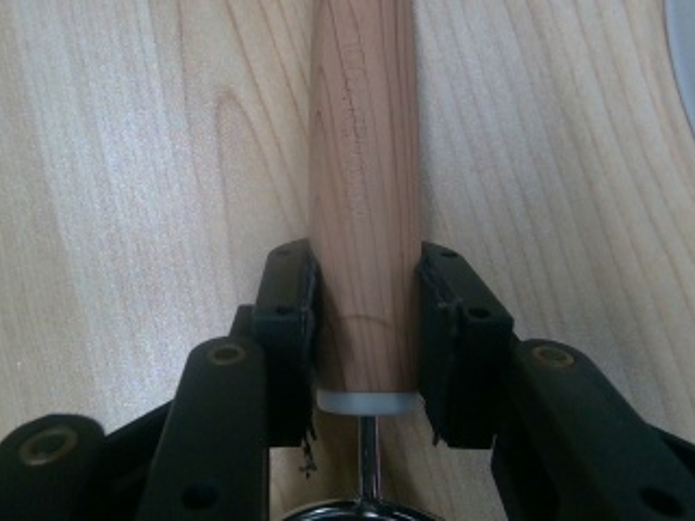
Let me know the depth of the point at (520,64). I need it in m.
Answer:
Its depth is about 0.120 m.
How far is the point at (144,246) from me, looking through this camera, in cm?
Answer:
Close to 11.0 cm.
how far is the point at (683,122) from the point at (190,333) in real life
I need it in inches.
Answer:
The distance is about 5.2 in.
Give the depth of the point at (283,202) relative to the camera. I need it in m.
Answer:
0.113 m or so.
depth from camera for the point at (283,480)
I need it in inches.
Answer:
That's 3.6 in.
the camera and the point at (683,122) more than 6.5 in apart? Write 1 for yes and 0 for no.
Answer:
0
